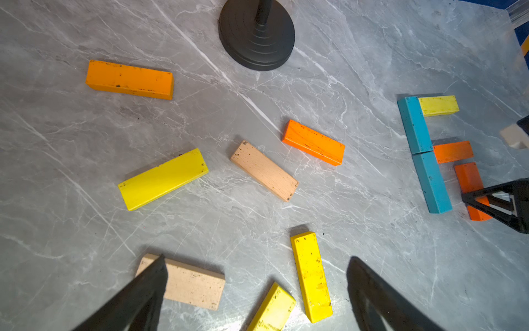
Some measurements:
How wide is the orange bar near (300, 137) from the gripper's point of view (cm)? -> approximately 3.2 cm
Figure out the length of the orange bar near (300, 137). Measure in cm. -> approximately 9.0 cm
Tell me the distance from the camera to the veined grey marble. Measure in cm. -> approximately 20.6 cm
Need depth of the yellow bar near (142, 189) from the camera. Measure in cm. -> approximately 19.8 cm
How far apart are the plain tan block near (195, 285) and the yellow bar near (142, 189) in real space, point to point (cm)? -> approximately 11.0 cm
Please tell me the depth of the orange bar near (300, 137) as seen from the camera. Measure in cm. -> approximately 25.2 cm
